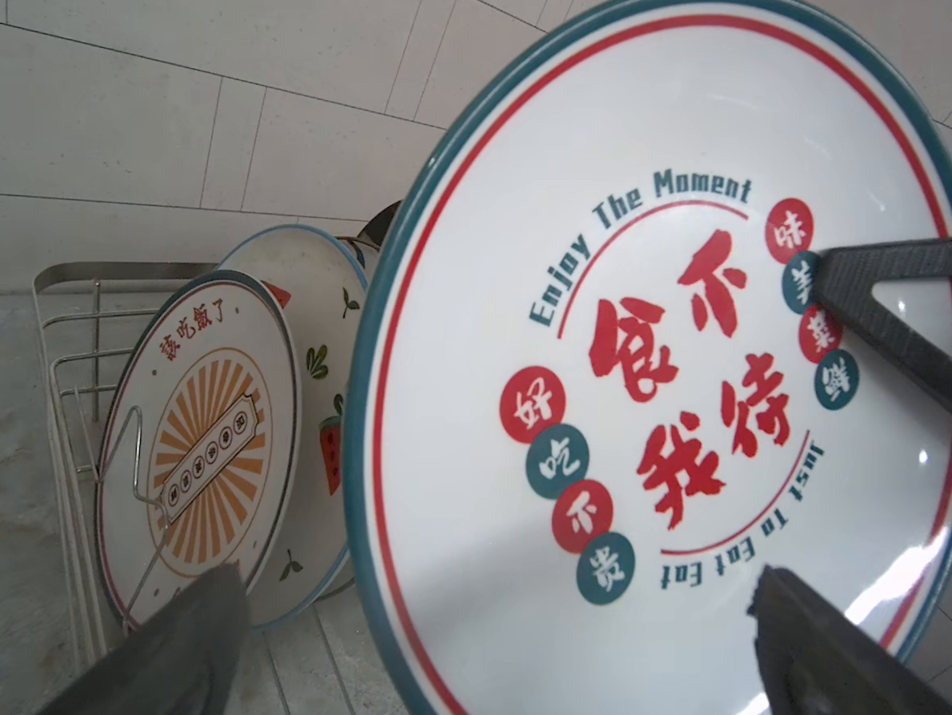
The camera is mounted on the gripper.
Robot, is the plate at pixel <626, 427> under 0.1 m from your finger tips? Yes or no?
Yes.
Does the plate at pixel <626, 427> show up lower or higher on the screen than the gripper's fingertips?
Higher.
